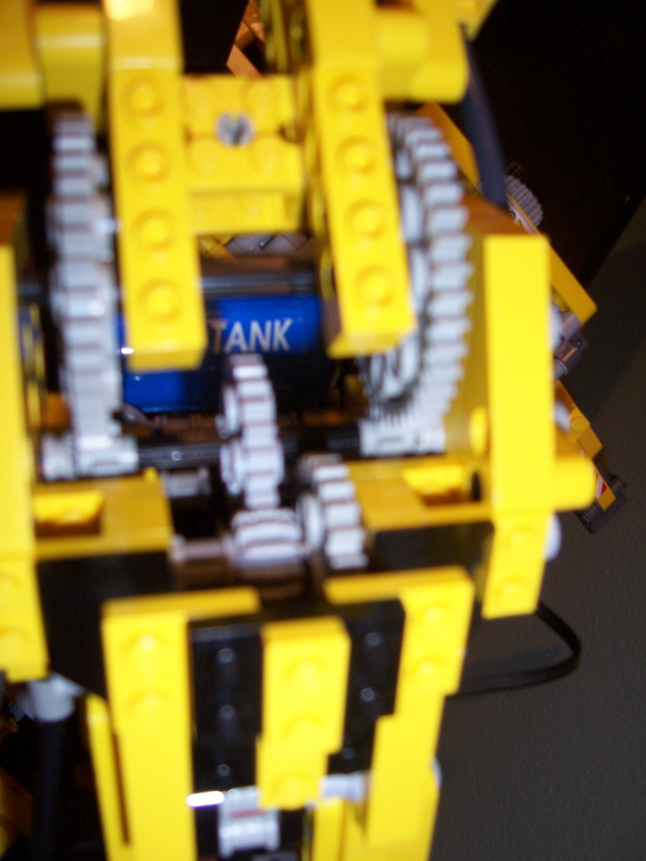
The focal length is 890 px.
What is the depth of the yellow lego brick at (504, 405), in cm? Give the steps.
Endpoints: (506, 213), (525, 613)
True size ≈ 5.5 cm
Apparent size = √((525 − 506)² + (613 − 213)²) = 400 px
Depth = focal length × true size / apparent size = 890 × 5.5 / 400 = 12.2 cm
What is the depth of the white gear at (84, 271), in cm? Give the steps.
Endpoints: (81, 109), (79, 477)
True size ≈ 4.7 cm
Apparent size = √((81 − 79)² + (477 − 109)²) = 368 px
Depth = focal length × true size / apparent size = 890 × 4.7 / 368 = 11.4 cm
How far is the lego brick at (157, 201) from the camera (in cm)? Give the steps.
Endpoints: (138, 69), (169, 369)
True size ≈ 3.5 cm
Apparent size = √((169 − 138)² + (369 − 69)²) = 302 px
Depth = focal length × true size / apparent size = 890 × 3.5 / 302 = 10.3 cm
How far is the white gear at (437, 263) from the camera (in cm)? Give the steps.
Endpoints: (431, 123), (392, 455)
True size ≈ 4.6 cm
Apparent size = √((431 − 392)² + (455 − 123)²) = 334 px
Depth = focal length × true size / apparent size = 890 × 4.6 / 334 = 12.3 cm
